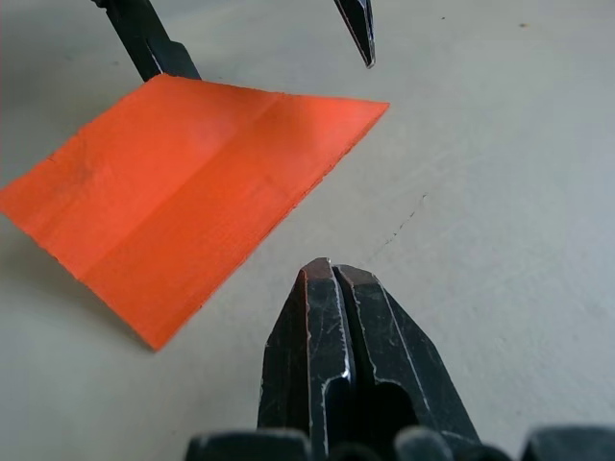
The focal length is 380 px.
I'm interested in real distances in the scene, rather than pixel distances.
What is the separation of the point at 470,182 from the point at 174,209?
0.402ft

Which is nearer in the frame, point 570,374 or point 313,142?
point 570,374

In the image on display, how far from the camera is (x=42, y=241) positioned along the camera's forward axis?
0.14 metres

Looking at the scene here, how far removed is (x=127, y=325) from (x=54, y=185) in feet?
0.20

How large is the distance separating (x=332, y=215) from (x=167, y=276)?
0.219 feet

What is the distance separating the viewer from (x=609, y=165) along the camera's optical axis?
163 mm

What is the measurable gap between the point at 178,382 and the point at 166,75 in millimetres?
120

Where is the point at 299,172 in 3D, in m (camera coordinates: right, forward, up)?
(-0.003, 0.162, 0.024)

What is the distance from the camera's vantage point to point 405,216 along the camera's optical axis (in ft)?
0.50

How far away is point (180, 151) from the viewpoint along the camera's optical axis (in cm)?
15.3

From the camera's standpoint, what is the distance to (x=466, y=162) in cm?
16.5

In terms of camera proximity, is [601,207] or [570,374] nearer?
[570,374]

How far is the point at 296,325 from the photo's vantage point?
69mm

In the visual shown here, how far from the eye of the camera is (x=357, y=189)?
6.24 inches

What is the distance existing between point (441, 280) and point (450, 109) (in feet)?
0.30

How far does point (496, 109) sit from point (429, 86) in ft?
0.11

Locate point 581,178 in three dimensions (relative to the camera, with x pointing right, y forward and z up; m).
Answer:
(0.118, 0.159, 0.021)

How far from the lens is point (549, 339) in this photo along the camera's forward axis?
125 millimetres

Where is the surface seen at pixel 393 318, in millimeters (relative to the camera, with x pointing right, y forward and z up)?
(16, 71, -17)

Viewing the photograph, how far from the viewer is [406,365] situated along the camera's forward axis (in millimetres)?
62
